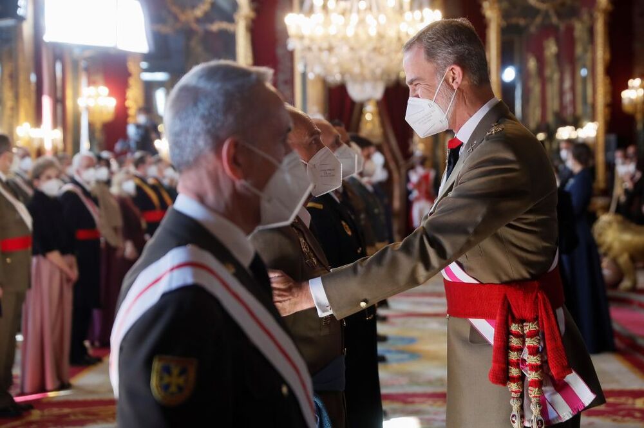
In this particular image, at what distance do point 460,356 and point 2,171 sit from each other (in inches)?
154

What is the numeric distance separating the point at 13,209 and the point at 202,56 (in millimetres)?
8674

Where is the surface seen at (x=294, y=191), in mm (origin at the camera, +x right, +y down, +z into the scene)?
(-49, -40, 1410)

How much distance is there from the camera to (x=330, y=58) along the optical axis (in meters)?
10.2

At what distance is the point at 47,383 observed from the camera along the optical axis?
526 centimetres

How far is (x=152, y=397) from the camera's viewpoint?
1.05 meters

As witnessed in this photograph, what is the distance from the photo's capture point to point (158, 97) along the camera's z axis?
13.4 metres

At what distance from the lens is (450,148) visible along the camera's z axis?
233 centimetres

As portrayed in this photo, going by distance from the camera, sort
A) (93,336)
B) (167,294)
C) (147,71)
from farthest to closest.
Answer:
(147,71)
(93,336)
(167,294)

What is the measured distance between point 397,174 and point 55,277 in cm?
880

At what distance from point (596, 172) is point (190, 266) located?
13002mm

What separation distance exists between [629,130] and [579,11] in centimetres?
221

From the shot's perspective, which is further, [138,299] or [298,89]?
[298,89]

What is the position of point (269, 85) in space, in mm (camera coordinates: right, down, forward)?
(-87, -213, 1314)

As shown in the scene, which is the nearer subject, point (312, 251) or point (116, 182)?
point (312, 251)

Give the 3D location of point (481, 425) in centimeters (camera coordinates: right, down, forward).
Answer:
(41, 55, 205)

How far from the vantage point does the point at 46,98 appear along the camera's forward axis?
11477 mm

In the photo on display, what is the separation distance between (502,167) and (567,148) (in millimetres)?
6247

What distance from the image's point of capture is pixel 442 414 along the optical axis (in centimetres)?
452

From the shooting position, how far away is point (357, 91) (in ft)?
37.8

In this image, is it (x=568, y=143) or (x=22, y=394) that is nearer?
(x=22, y=394)

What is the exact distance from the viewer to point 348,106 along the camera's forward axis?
13070 millimetres

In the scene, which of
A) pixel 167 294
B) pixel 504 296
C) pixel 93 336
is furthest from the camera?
pixel 93 336
